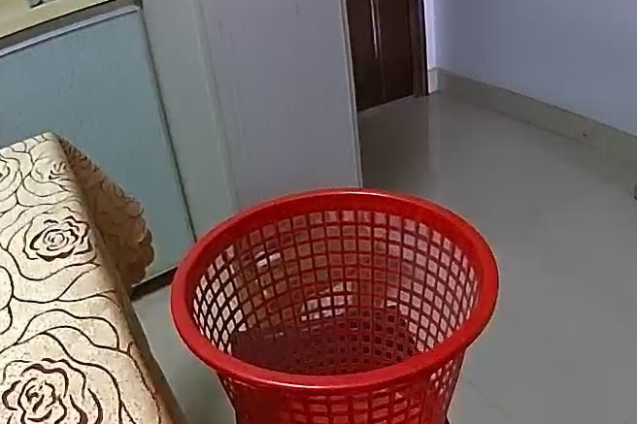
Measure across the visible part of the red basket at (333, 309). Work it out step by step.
Actual size ≈ 18.8 cm
Opposite edges: (176, 276), (453, 389)
Size in pixels = √((453 − 176)² + (389 − 276)²) = 299 px
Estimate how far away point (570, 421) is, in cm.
102.0
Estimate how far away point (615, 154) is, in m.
1.81
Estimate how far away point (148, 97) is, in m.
1.25
